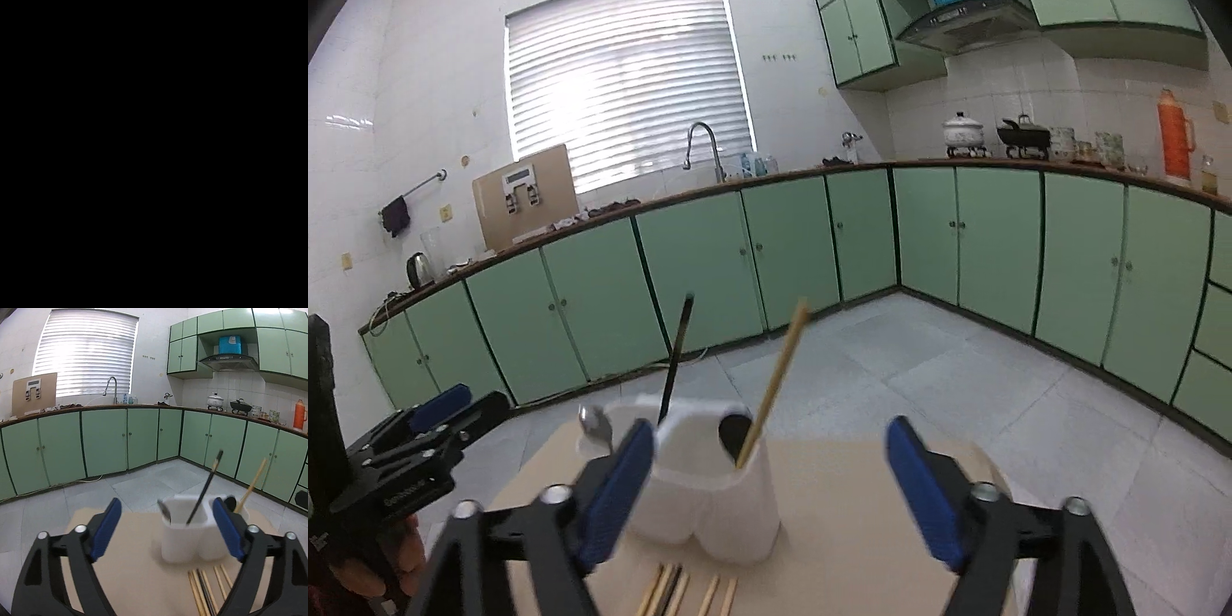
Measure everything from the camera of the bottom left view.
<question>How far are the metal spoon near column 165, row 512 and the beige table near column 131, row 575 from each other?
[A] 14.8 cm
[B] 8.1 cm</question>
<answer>[A] 14.8 cm</answer>
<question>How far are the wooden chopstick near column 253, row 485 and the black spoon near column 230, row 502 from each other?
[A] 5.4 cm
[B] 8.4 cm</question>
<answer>[A] 5.4 cm</answer>
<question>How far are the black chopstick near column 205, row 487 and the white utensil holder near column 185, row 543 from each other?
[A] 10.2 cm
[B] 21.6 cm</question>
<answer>[A] 10.2 cm</answer>
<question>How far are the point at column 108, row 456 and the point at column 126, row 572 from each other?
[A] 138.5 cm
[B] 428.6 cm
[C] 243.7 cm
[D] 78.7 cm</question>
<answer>[A] 138.5 cm</answer>
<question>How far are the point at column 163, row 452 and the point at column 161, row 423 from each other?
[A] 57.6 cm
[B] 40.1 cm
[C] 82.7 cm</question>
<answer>[B] 40.1 cm</answer>
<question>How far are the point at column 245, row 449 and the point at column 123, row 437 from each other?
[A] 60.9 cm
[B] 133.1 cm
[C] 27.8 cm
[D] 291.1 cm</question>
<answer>[B] 133.1 cm</answer>
